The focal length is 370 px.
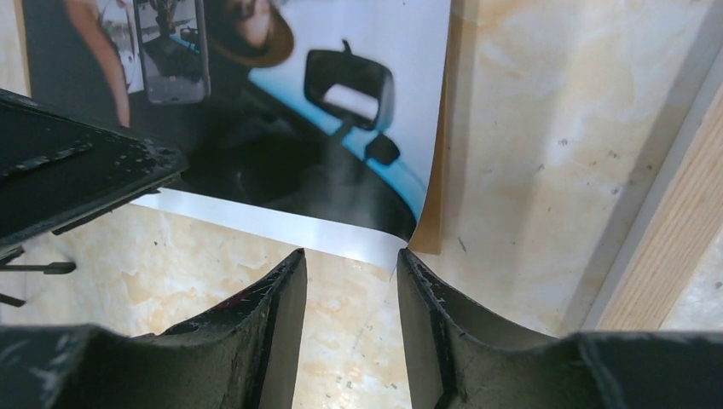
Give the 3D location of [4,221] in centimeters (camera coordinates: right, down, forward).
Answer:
(-12.4, 0.5, 12.7)

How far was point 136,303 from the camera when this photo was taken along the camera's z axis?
307 mm

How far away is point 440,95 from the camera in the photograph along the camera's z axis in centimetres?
15.2

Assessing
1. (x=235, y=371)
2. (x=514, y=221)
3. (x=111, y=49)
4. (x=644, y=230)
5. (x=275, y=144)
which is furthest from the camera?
(x=111, y=49)

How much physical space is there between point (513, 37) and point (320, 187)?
0.109m

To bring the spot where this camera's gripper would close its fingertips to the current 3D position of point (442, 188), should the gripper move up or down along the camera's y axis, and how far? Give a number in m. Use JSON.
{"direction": "up", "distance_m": 0.028}

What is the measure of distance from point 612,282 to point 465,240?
2.15 inches

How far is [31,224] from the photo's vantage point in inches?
5.14

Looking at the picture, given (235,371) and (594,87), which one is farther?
(594,87)

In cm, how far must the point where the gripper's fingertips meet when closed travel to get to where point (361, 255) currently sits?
3.6

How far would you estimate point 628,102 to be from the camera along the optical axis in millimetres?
123

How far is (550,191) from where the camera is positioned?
139 mm

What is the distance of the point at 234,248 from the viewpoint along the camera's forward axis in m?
0.234

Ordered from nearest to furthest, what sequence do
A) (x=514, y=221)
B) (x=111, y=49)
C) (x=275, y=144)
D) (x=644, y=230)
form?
1. (x=644, y=230)
2. (x=514, y=221)
3. (x=275, y=144)
4. (x=111, y=49)

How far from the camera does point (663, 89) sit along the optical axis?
4.64 inches

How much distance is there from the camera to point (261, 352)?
0.076m

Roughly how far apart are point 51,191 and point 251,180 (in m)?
0.094

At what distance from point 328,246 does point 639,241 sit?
133 millimetres

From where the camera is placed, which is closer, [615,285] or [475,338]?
[475,338]

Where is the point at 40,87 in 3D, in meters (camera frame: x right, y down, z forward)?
(-0.292, -0.109, 0.330)

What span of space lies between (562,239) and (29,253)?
0.522 metres

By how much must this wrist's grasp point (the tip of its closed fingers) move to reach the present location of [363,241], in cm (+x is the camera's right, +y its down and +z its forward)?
(0.5, -0.3, 3.4)

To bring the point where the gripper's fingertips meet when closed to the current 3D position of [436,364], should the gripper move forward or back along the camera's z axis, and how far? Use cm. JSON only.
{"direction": "back", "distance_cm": 7.4}

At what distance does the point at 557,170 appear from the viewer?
0.137m

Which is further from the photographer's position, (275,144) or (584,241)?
(275,144)

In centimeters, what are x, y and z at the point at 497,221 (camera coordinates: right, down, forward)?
(5.5, 0.6, 15.0)

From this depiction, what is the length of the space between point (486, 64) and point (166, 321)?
28.7 cm
